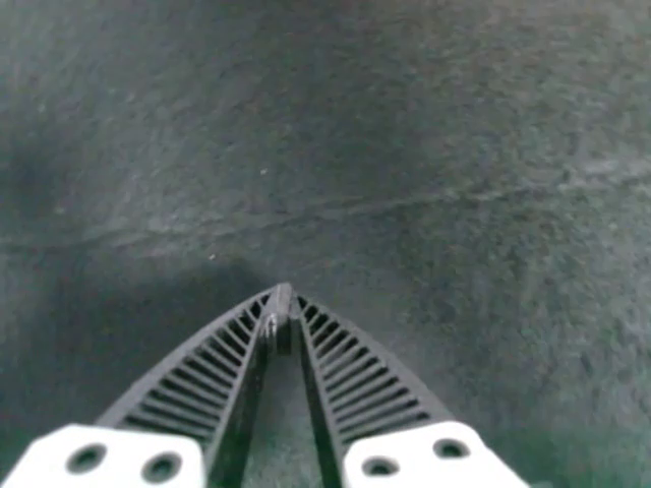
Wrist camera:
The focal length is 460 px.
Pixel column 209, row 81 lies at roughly 0.169 metres from the camera.
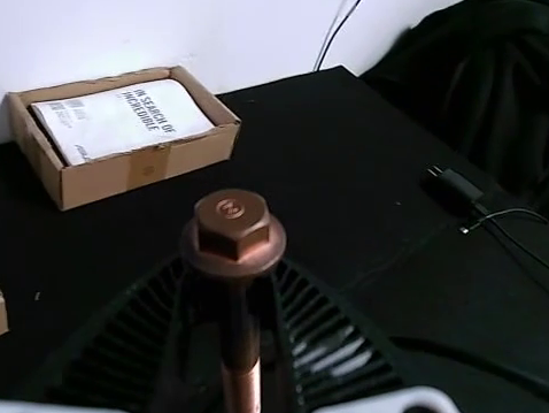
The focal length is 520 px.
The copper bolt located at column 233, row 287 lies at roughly 0.112 metres from the camera.
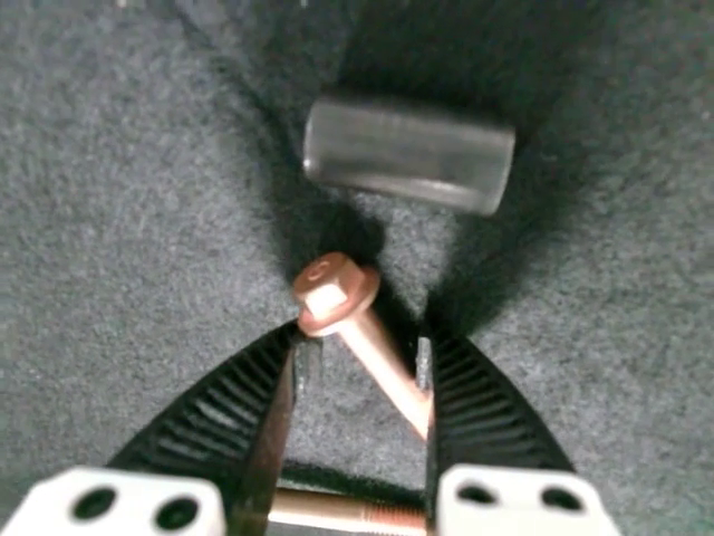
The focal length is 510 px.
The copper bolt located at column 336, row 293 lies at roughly 0.104 metres from the camera.
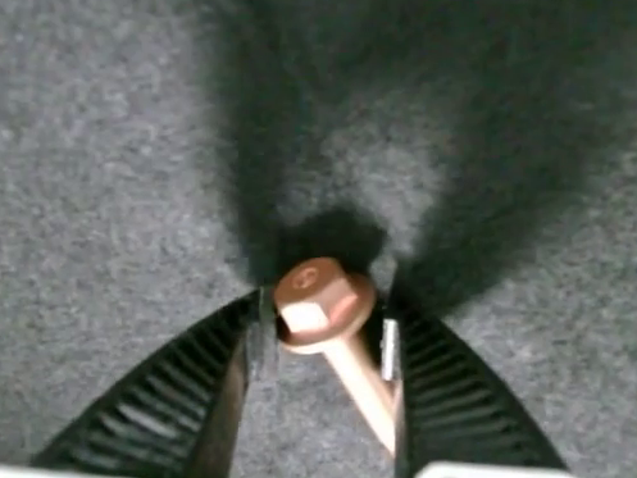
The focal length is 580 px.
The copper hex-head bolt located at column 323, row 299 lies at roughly 0.112 metres from the camera.
